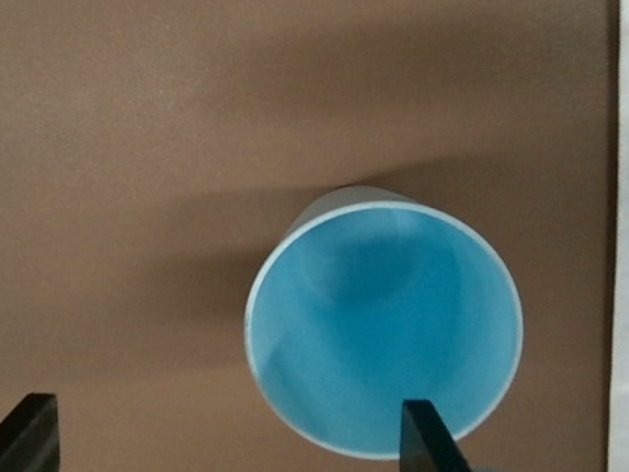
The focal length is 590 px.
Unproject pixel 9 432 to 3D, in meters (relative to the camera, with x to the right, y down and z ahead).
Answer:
(-0.068, 0.044, 0.126)

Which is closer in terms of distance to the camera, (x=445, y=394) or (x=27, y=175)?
(x=445, y=394)

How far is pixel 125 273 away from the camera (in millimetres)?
243

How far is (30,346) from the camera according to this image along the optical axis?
25.1cm

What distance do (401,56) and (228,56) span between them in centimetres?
6.6

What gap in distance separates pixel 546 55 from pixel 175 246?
6.43 inches

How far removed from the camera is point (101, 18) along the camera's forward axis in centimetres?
21.6

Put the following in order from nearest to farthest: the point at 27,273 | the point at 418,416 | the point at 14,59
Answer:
the point at 418,416 < the point at 14,59 < the point at 27,273

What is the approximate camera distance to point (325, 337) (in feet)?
0.75

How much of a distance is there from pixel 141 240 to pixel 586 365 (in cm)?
19.4

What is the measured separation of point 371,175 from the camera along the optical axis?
0.768ft

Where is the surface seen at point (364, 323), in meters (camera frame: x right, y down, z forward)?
(0.020, 0.035, 0.241)

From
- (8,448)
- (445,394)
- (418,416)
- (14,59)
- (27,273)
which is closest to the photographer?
(8,448)

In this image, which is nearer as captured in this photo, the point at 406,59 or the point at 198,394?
the point at 406,59

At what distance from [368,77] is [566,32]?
0.246 feet

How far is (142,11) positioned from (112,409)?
172 mm

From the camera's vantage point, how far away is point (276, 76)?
8.80 inches

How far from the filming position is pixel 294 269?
0.786ft

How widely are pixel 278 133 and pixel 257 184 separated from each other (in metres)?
0.02

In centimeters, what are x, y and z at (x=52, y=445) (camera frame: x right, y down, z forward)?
(-6.7, 5.3, 14.6)

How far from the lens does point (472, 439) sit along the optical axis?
26.6 cm

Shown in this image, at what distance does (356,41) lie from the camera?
0.725ft
